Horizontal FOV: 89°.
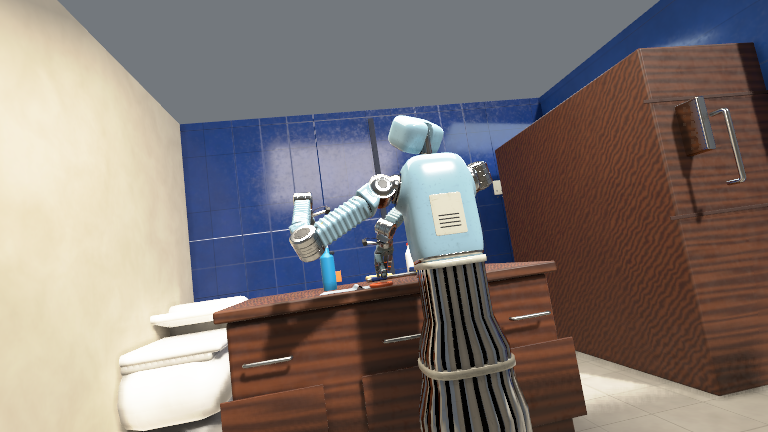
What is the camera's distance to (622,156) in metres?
2.46

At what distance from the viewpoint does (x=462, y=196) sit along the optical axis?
50.96 inches

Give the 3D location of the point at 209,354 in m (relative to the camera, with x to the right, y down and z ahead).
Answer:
(-1.080, 0.857, 2.405)

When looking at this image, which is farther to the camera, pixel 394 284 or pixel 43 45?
pixel 43 45

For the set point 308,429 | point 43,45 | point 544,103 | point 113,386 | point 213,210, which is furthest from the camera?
point 544,103

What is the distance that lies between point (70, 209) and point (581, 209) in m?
3.23

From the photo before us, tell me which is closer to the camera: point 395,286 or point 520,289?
point 395,286

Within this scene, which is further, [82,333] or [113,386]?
[113,386]

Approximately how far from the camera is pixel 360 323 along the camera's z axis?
167.0 centimetres

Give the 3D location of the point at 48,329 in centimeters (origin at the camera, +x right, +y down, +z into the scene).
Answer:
(-152.6, 51.6, 176.8)

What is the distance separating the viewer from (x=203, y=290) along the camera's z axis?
3756 mm

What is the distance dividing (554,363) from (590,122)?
1.76 metres

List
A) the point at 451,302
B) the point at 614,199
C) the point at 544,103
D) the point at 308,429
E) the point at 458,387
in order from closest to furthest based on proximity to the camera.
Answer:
the point at 458,387 < the point at 451,302 < the point at 308,429 < the point at 614,199 < the point at 544,103

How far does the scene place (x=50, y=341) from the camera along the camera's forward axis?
177.2 cm

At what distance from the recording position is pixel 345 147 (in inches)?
164.03

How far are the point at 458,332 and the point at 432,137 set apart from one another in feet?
2.25

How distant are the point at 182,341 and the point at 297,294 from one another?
3.740ft

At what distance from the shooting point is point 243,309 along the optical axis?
1.57 m

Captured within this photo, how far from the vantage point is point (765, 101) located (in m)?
2.33

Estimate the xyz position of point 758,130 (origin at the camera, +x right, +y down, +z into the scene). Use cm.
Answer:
(221.0, -50.5, 229.4)

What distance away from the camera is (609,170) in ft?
8.46

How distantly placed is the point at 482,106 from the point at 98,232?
381.8 centimetres

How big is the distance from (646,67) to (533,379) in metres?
1.86
